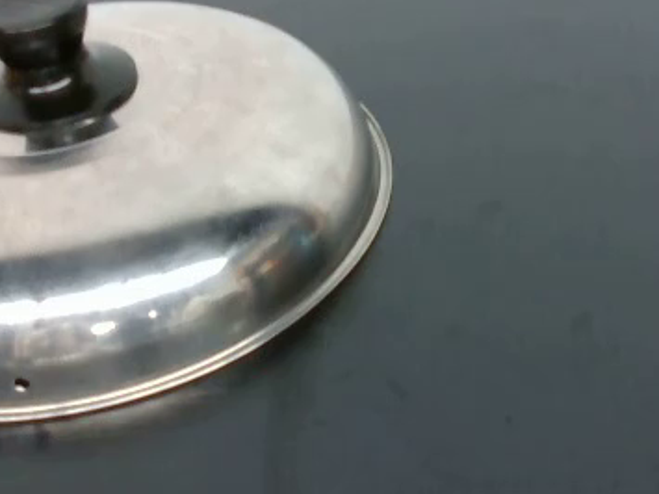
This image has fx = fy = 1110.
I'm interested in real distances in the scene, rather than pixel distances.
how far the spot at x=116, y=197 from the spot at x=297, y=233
0.049 meters
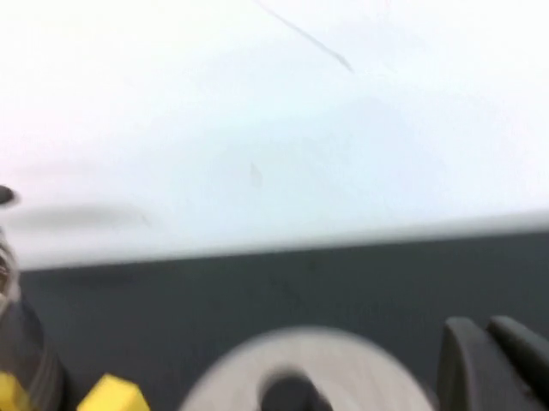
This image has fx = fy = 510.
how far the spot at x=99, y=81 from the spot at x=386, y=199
0.308 meters
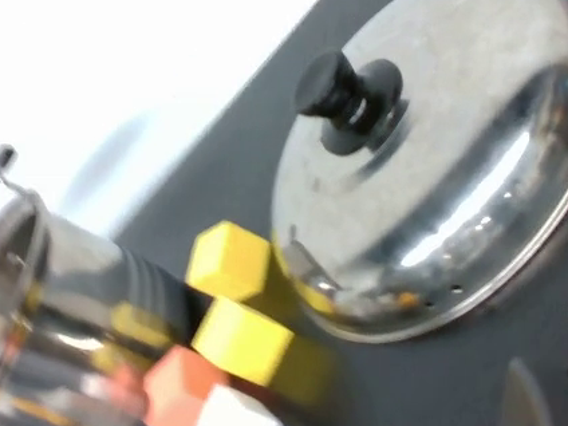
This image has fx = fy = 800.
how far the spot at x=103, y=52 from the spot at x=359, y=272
0.403 meters
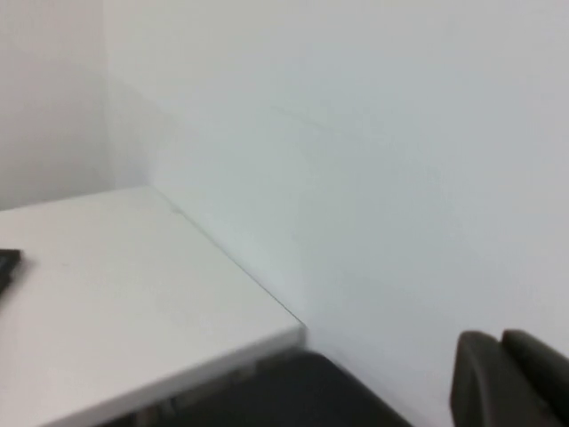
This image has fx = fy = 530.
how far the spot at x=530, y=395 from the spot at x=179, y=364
0.561 meters
